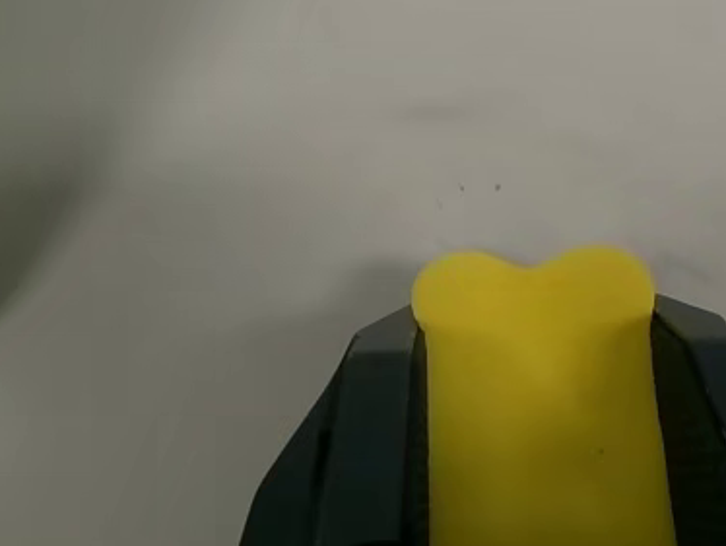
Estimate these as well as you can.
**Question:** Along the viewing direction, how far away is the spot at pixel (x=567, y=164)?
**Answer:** 11.6 centimetres

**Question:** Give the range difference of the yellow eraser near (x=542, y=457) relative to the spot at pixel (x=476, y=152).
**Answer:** -3.5 centimetres

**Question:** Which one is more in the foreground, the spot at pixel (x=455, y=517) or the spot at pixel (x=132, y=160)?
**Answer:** the spot at pixel (x=455, y=517)

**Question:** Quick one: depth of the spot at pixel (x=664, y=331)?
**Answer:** 8.1 centimetres

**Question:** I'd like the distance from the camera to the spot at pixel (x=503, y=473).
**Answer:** 8.2 centimetres

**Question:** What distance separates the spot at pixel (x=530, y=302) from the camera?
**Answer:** 9.0 centimetres

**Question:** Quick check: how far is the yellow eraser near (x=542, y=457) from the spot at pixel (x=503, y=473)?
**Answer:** 0.5 centimetres

